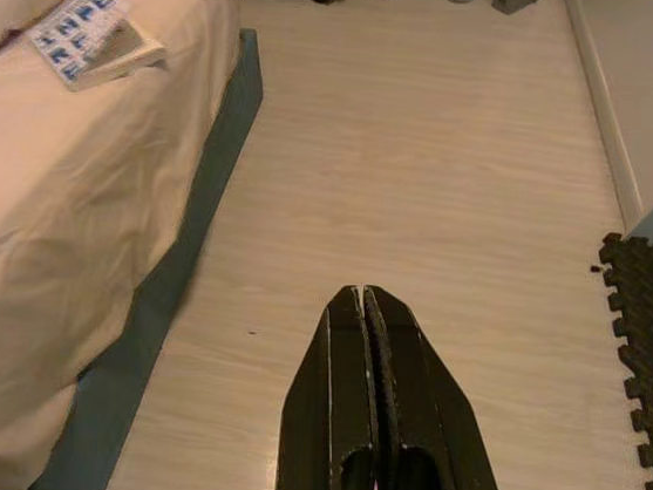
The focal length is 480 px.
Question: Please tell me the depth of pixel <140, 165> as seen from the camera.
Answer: 66.1 centimetres

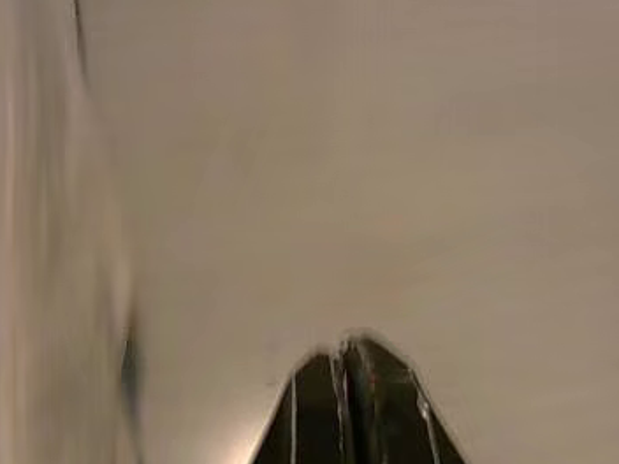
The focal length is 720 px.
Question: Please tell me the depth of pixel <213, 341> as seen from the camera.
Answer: 80.4 centimetres

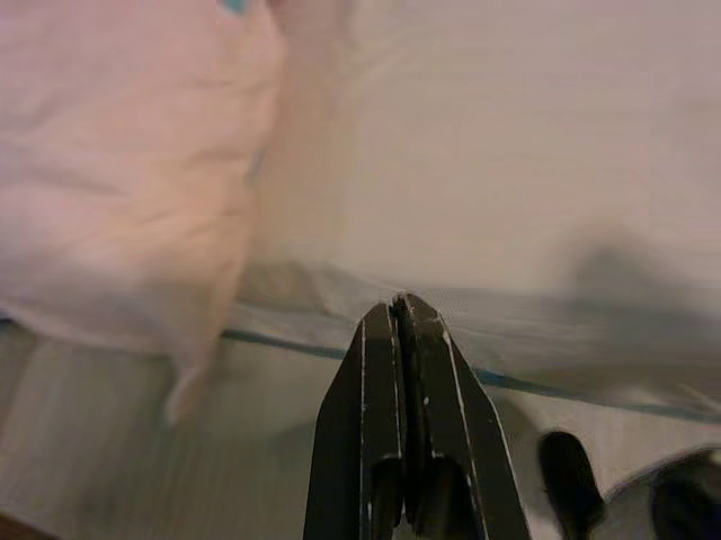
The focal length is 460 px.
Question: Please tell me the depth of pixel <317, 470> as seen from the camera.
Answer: 6.8 centimetres

